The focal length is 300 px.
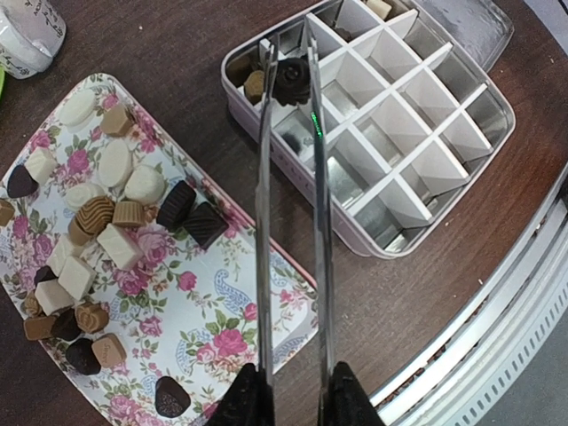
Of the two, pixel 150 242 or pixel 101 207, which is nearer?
pixel 101 207

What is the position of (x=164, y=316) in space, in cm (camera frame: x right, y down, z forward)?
(-9.9, 7.4, 21.1)

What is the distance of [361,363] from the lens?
22.7cm

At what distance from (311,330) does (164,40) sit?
0.291 m

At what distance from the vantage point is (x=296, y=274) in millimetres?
208

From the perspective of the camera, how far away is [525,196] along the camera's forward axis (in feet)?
0.833

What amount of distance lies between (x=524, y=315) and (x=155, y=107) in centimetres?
41.7

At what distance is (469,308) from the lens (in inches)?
9.39

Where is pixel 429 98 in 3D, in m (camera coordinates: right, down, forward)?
(0.116, -0.104, 0.218)

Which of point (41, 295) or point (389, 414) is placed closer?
point (41, 295)

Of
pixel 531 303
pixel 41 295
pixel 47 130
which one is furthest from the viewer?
pixel 531 303

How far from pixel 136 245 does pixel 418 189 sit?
0.234 meters

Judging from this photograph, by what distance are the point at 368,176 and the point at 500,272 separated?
175 millimetres

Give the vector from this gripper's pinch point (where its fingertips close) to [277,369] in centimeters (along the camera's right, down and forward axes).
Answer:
(-1.2, 5.6, 10.9)

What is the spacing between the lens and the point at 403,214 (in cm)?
21.5

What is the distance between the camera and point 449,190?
8.44 inches

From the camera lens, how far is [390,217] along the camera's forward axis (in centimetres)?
23.3

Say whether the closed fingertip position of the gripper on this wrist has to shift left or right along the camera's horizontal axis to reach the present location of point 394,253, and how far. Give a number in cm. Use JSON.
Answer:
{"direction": "right", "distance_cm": 6.4}

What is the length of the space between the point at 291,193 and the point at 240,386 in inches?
6.80

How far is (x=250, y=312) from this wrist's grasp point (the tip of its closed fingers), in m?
0.129

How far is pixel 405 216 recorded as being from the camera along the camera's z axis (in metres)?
0.216

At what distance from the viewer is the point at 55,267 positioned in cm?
19.2

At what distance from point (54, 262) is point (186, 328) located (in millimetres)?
127

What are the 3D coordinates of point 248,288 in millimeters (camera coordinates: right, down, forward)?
(-32, 50, 218)

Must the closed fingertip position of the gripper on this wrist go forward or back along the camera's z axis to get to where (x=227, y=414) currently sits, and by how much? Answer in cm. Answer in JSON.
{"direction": "back", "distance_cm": 3.1}

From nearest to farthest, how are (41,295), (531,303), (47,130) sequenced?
(41,295) < (47,130) < (531,303)

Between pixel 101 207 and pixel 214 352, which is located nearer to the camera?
pixel 101 207
